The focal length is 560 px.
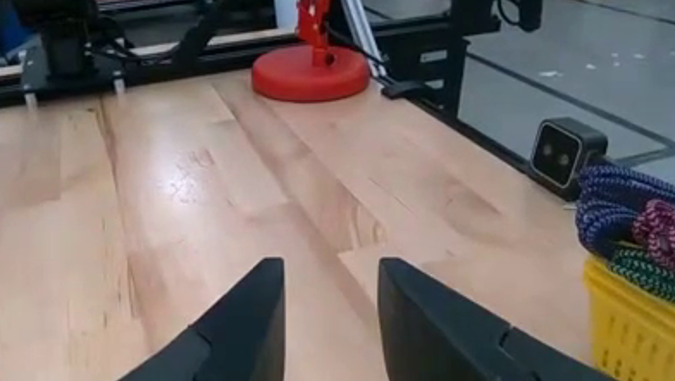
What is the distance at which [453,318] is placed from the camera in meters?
0.079

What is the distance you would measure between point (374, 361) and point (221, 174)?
0.249 m

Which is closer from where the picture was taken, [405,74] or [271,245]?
[271,245]

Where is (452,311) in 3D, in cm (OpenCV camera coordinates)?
(1.6, 1.7, 8.2)

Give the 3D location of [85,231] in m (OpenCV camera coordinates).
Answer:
(-0.198, 0.032, 0.419)

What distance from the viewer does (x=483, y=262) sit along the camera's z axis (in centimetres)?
39.5

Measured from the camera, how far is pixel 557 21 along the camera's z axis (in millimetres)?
4142

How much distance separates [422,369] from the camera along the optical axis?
3.23 inches

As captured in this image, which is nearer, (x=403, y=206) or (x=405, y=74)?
(x=403, y=206)

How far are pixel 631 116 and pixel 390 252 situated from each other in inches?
106.22

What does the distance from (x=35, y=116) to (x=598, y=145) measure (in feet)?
1.907

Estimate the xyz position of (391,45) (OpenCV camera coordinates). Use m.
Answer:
(0.078, -0.214, 0.836)

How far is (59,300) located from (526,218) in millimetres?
343

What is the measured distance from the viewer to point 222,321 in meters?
0.077

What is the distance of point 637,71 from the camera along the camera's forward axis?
3.247 m

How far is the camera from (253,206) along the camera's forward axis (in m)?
0.454

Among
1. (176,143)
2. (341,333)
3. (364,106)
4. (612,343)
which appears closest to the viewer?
(612,343)

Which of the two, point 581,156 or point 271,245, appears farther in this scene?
point 581,156

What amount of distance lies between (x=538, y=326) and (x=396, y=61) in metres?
0.577

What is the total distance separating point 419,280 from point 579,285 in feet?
1.043

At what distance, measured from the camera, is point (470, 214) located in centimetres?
44.6

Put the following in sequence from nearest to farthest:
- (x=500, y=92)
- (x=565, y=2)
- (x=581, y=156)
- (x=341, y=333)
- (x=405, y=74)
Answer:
(x=341, y=333) → (x=581, y=156) → (x=405, y=74) → (x=500, y=92) → (x=565, y=2)

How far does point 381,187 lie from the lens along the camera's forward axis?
0.483 m
